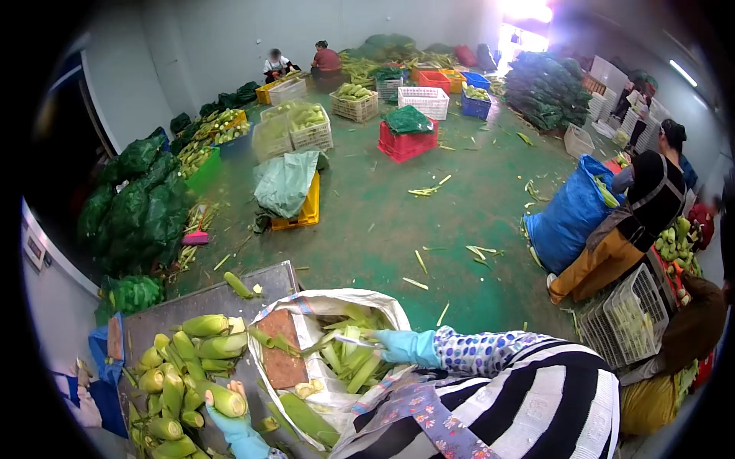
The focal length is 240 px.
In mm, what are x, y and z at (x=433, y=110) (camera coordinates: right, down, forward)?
(746, -1686, 2989)

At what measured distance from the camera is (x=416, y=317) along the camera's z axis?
4.826 feet

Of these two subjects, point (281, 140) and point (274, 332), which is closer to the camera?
point (274, 332)

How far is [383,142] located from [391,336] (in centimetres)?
222.2

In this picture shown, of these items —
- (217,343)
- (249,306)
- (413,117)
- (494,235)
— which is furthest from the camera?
(413,117)

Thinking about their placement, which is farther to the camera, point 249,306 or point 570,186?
point 570,186

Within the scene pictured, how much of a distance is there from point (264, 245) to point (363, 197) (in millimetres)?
950

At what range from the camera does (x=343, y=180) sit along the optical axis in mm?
2230

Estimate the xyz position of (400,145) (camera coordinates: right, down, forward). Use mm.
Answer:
(190, -825, 2231)

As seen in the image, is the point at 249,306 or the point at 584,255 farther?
the point at 584,255

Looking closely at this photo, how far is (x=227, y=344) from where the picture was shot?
0.546 m

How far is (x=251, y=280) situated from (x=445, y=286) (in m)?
1.228

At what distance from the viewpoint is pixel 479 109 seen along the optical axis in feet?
9.991

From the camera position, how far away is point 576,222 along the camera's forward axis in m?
1.149

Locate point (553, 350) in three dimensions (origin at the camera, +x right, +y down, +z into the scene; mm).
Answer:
(182, 128, 174)

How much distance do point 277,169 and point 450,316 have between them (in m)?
1.778

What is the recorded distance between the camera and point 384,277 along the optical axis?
1.579m

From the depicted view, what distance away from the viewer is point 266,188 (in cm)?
172.0

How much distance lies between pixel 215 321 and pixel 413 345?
619 millimetres

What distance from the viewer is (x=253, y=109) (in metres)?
4.418

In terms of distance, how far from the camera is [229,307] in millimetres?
675

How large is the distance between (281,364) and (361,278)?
104.5 centimetres

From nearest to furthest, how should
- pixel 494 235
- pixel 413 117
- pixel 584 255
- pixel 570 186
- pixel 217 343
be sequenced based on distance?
pixel 217 343
pixel 584 255
pixel 570 186
pixel 494 235
pixel 413 117
